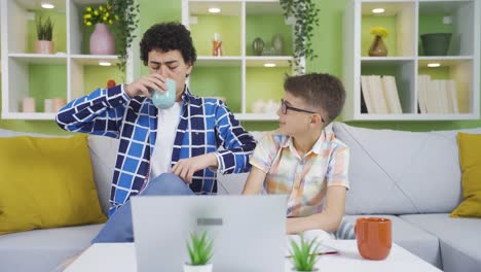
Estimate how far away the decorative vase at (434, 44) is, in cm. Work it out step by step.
Opposite edges: (420, 36), (452, 36)
Physical span ≈ 19.0 cm
Span in pixels = 452 - 420 = 32 px
Focal length ≈ 530 px
Distance from the camera = focal length * physical span / span in pixels = 530 * 19.0 / 32 = 314.7 cm
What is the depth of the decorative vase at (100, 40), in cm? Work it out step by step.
Opposite edges: (102, 22), (102, 54)
Physical span ≈ 18.8 cm
Span in pixels = 54 - 22 = 32 px
Distance from the camera = focal length * physical span / span in pixels = 530 * 18.8 / 32 = 311.4 cm
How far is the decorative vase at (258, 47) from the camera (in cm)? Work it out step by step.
Opposite edges: (258, 37), (257, 55)
Physical span ≈ 11.4 cm
Span in pixels = sqrt((258 - 257)^2 + (55 - 37)^2) = 18 px
Distance from the camera = focal length * physical span / span in pixels = 530 * 11.4 / 18 = 335.7 cm
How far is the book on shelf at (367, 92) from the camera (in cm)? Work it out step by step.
Opposite edges: (364, 75), (371, 113)
Physical span ≈ 22.9 cm
Span in pixels = sqrt((371 - 364)^2 + (113 - 75)^2) = 39 px
Distance from the camera = focal length * physical span / span in pixels = 530 * 22.9 / 39 = 311.2 cm
